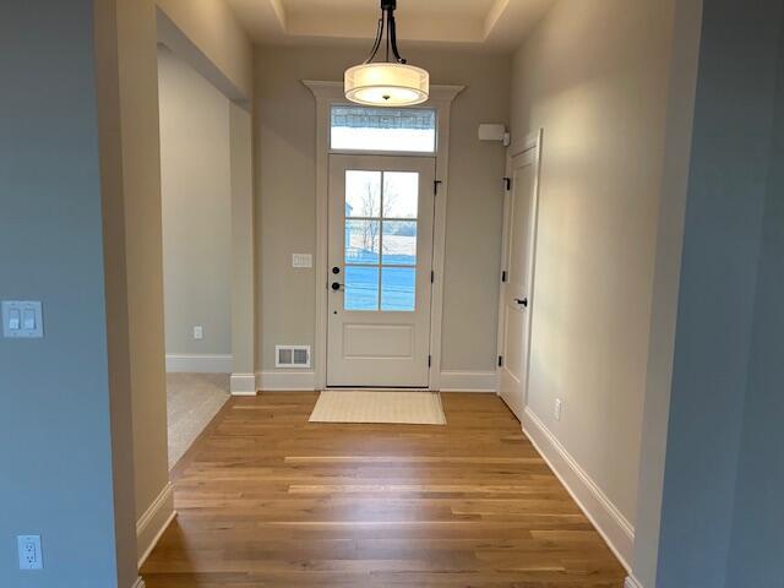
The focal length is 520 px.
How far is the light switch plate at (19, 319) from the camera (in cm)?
162.5
